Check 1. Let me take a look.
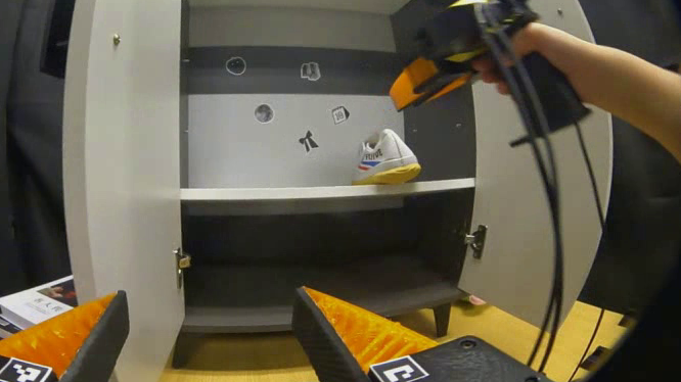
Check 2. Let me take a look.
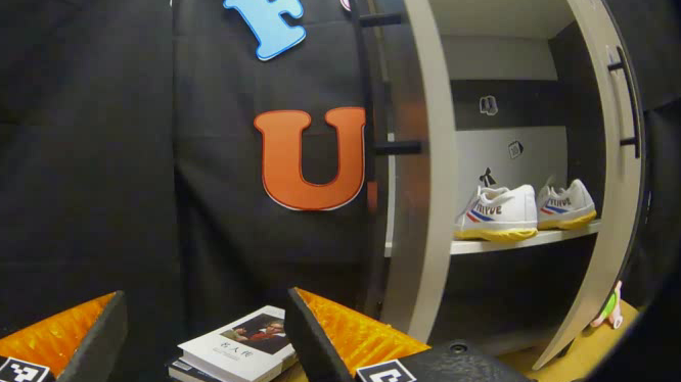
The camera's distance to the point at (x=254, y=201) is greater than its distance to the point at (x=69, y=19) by 40.7 centimetres.
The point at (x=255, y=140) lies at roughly 85.0 centimetres from the camera.
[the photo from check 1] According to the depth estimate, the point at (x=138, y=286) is 21.2 centimetres from the camera.
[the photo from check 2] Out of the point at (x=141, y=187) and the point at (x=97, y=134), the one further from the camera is the point at (x=141, y=187).
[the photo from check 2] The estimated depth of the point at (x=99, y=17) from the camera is 53.2 centimetres.
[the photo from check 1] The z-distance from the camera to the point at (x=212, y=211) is 63.0 centimetres.
